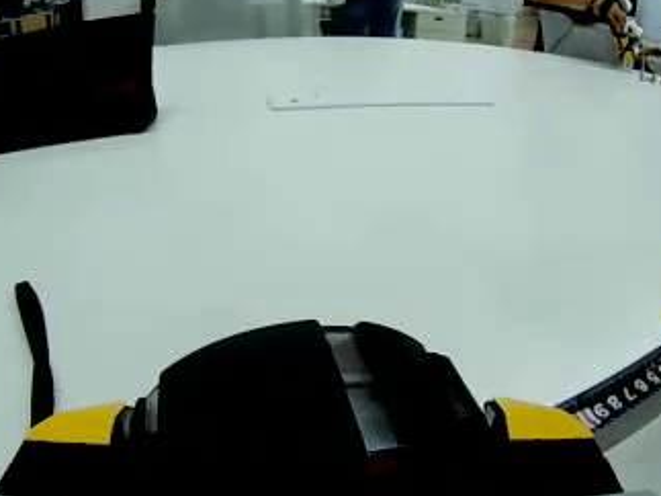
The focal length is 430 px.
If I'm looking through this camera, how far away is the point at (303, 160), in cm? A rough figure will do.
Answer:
37
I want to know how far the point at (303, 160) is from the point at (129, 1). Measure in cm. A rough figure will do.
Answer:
485
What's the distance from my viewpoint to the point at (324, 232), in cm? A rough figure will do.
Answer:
28
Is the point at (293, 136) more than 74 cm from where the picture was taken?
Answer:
no
